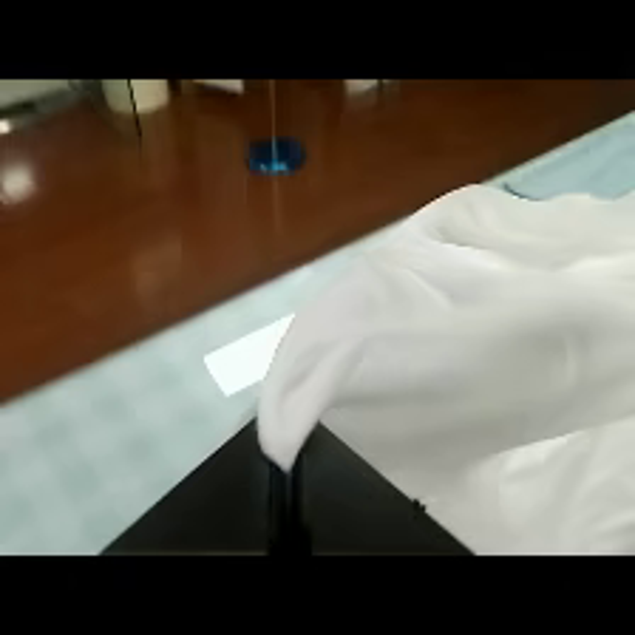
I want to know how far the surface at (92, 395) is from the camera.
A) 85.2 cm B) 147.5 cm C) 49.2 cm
A) 85.2 cm
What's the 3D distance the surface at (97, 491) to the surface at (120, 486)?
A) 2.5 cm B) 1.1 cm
A) 2.5 cm
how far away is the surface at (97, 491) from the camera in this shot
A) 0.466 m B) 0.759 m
B) 0.759 m
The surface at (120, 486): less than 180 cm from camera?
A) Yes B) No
A) Yes
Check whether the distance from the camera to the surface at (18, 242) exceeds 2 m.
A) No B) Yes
A) No
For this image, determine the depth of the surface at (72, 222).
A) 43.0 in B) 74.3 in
A) 43.0 in
